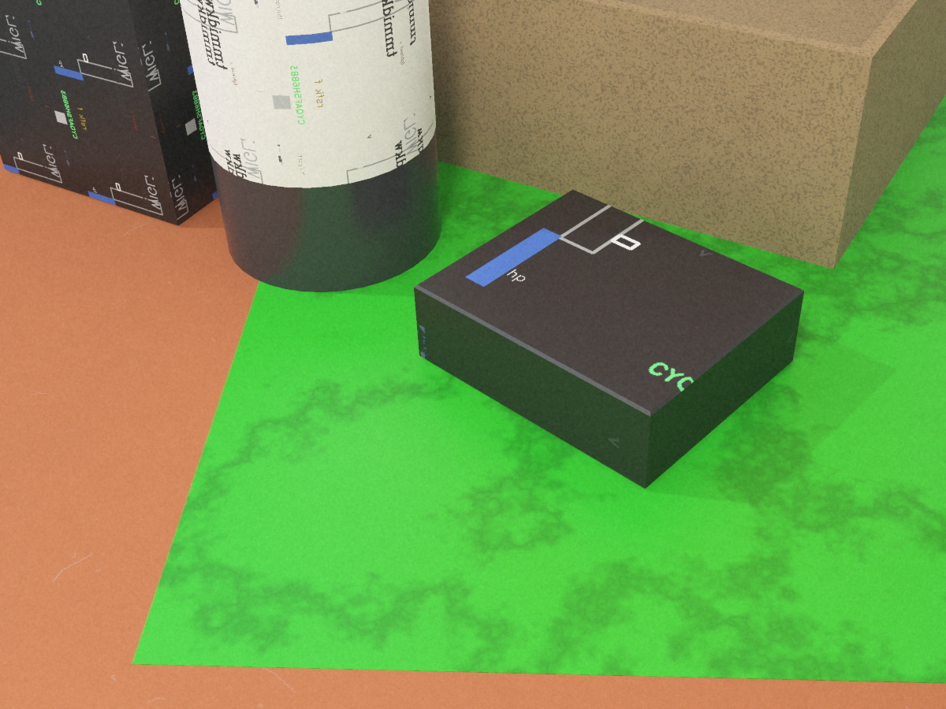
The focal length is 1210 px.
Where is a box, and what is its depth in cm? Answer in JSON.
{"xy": [608, 332], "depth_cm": 33.3}
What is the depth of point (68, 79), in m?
0.42
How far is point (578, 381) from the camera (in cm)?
32.1
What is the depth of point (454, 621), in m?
0.29
